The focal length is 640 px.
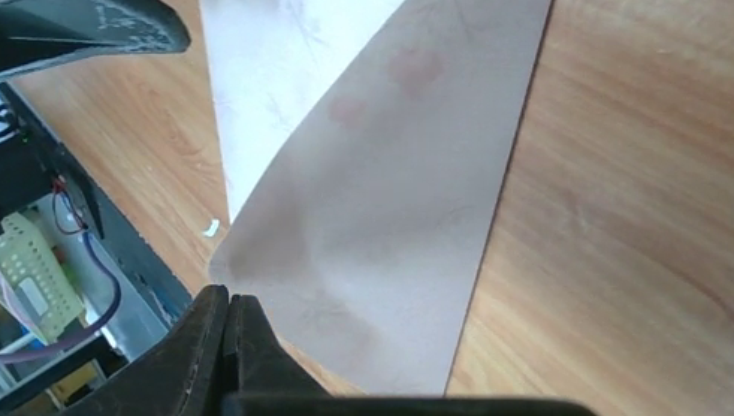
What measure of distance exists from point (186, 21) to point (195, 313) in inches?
4.86

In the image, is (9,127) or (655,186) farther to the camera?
(9,127)

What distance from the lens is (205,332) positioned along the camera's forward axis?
4.28 inches

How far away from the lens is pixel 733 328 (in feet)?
0.377

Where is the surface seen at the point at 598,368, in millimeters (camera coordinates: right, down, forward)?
(48, 34, 145)

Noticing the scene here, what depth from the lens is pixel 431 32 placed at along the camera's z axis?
0.404ft

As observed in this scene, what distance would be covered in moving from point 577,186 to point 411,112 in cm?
3.4

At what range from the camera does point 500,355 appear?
17.1 cm

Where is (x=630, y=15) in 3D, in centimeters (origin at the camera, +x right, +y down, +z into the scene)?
(3.7, -2.8, 10.0)

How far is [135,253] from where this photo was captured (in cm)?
47.7

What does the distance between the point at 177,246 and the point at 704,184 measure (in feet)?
1.030

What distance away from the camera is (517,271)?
148 mm

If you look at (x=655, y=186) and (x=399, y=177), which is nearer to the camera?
(x=655, y=186)

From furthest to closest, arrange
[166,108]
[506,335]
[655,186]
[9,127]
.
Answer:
[9,127] > [166,108] > [506,335] > [655,186]

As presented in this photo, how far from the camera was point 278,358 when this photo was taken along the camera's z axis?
0.098 metres

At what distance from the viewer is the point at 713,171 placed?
10.3 centimetres

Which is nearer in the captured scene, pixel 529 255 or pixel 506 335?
pixel 529 255

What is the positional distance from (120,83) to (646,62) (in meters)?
0.258

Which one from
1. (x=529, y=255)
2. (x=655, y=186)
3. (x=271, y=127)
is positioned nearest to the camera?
(x=655, y=186)

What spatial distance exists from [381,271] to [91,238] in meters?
0.527

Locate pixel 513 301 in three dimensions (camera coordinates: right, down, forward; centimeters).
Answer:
(3.3, 2.2, 15.5)

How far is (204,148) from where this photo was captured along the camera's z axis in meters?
0.258

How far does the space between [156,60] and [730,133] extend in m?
0.206
